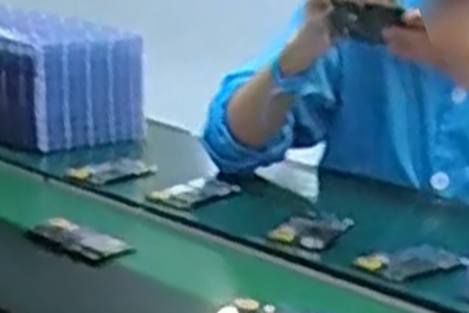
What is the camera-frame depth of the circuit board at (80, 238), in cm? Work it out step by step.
Edge pixels: (34, 225), (119, 256)
True span parallel to the image plane ≈ 10.1 cm
Span in the image = √((119 − 34)² + (256 − 225)²) = 90 px
Focal length ≈ 1010 px
Distance from the camera = focal length × true span / span in the image = 1010 × 10.1 / 90 = 113.3 cm
